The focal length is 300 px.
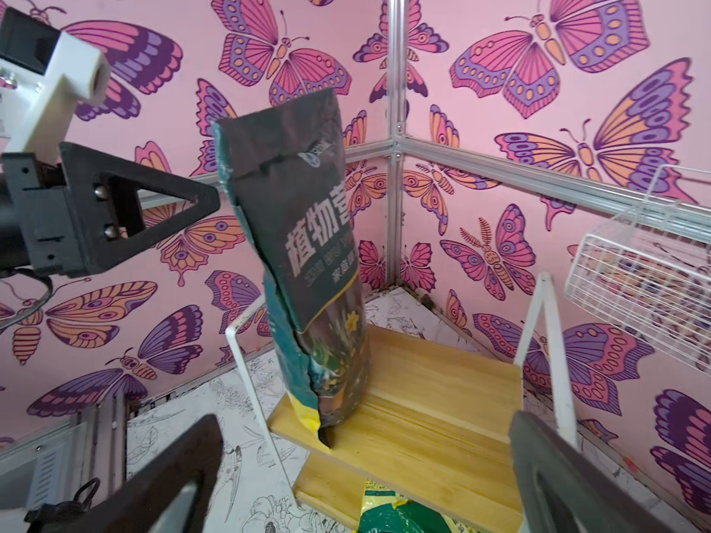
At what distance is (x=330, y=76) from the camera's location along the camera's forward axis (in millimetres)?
624

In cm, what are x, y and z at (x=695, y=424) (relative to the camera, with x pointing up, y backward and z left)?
(-21.5, -41.8, -49.4)

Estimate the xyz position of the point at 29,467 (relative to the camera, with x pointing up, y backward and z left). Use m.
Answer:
(-0.338, -0.567, 0.584)

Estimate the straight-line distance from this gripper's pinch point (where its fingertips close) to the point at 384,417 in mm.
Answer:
309

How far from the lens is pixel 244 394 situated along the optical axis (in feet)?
2.156

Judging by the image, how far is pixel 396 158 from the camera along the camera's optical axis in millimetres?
748

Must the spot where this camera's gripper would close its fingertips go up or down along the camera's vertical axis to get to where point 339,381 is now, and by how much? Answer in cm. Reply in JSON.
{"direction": "down", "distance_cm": 5.5}

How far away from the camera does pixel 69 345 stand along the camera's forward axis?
58.6cm

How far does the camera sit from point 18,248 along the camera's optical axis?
18.1 cm

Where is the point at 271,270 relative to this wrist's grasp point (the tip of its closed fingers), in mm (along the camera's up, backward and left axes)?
(47, -107, 60)

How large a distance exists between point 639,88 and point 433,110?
35.3 centimetres

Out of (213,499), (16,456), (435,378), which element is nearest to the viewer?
(435,378)

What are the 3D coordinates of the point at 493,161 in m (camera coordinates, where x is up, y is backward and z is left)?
(0.177, -0.527, -0.250)

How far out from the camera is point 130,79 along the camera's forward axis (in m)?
0.474

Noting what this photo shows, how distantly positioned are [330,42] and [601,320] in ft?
2.277

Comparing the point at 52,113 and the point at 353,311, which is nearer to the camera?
the point at 52,113

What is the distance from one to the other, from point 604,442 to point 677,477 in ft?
0.312

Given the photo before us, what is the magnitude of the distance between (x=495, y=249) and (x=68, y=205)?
2.097ft

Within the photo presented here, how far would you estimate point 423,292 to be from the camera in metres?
0.870

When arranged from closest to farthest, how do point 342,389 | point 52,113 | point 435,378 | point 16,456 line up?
point 52,113
point 342,389
point 435,378
point 16,456

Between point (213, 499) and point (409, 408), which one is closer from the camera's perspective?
point (409, 408)

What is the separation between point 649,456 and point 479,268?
1.322 feet

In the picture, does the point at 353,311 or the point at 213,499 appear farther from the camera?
the point at 213,499

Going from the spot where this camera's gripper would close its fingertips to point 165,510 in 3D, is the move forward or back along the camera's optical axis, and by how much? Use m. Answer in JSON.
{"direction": "back", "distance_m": 0.021}

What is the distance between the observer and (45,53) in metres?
0.186

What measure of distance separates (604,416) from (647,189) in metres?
0.382

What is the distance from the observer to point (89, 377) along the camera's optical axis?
629 mm
